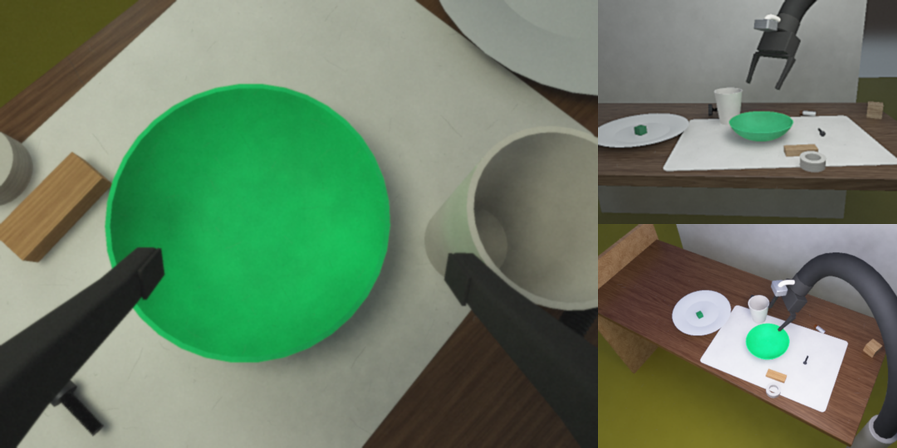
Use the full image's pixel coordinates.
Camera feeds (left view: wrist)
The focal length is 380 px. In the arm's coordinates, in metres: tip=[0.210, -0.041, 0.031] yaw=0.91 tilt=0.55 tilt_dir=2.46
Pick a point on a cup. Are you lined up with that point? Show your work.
Cup: pixel (529, 217)
Spot straight below the gripper: (301, 277)
Gap right in the picture: about 0.137 m
Gap up in the picture: about 0.038 m
Picture right, in the arm's axes = (cos(yaw), sin(yaw)) = (cos(0.91), sin(0.91)) = (0.614, 0.790)
Picture up, in the arm's axes = (-sin(yaw), cos(yaw)) = (-0.790, 0.614)
Move = gap right * picture right + gap up * picture up = 0.137 * (0.614, 0.790) + 0.038 * (-0.790, 0.614) = (0.054, 0.132) m
Target = tip + move = (0.210, -0.041) + (0.054, 0.132) = (0.264, 0.091) m
Length of the move = sqrt(0.054^2 + 0.132^2) = 0.143 m
Lined up (within 0.02 m)? 0.143 >= 0.02, so no
